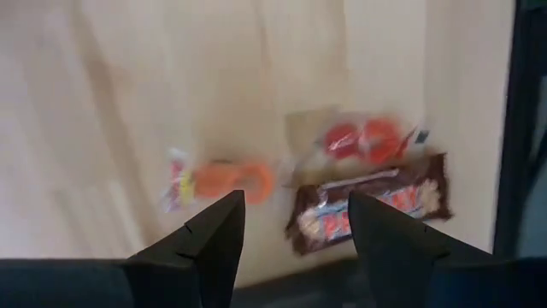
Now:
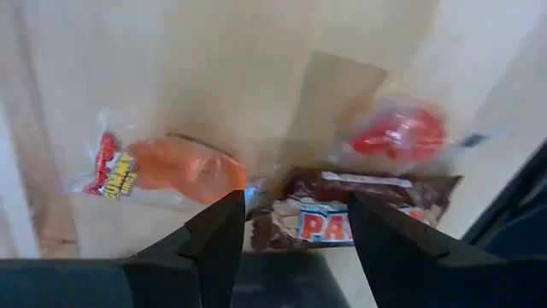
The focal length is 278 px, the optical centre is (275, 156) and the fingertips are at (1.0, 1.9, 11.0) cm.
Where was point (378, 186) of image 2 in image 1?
[370, 181]
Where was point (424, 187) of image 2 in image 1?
[414, 170]
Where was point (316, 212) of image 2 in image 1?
[329, 214]
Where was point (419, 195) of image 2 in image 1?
[410, 177]
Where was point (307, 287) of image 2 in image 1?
[359, 284]
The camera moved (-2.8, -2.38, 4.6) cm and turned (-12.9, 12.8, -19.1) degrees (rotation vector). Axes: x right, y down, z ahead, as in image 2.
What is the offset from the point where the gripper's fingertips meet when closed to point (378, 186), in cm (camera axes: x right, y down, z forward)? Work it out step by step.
In image 1: (370, 181)
Lens distortion: small
Without the rotation = (370, 181) rotated by (12.9, -12.8, 19.1) degrees = (303, 138)
Parallax in x = 303 - 378 = -75 px
Pixels from centre = 303 - 275 = 28 px
Depth = (focal length * move right - pixels from centre * move ahead) / parallax = (278 * (-2.8) - 28 * 4.6) / (-75) = (-778.4 - 128.8) / (-75) = -907.2 / (-75) = 12.1 cm
Right of the camera = (x - centre x) * depth / focal length = (378 - 275) * 12.1 / 278 = 4.5 cm
Down from the camera = (y - centre y) * depth / focal length = (186 - 156) * 12.1 / 278 = 1.3 cm
From the fingertips = (right, down, depth) - fingertips = (4.5, 1.3, 12.1) - (1.0, 1.9, 11.0) = (3.5, -0.6, 1.1) cm
Would closing now pinch that exact spot? maybe
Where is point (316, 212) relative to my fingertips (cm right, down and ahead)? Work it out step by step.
In image 1: (329, 214)
Lens distortion: small
Without the rotation = (329, 214) rotated by (12.9, -12.8, 19.1) degrees = (256, 155)
Parallax in x = 256 - 316 = -60 px
Pixels from centre = 256 - 275 = -19 px
Depth = (focal length * move right - pixels from centre * move ahead) / parallax = (278 * (-2.8) - (-19) * 4.6) / (-60) = (-778.4 - (-87.4)) / (-60) = -691 / (-60) = 11.5 cm
Right of the camera = (x - centre x) * depth / focal length = (316 - 275) * 11.5 / 278 = 1.7 cm
Down from the camera = (y - centre y) * depth / focal length = (212 - 156) * 11.5 / 278 = 2.3 cm
From the fingertips = (right, down, depth) - fingertips = (1.7, 2.3, 11.5) - (1.0, 1.9, 11.0) = (0.7, 0.4, 0.5) cm
Would closing now pinch that exact spot? yes
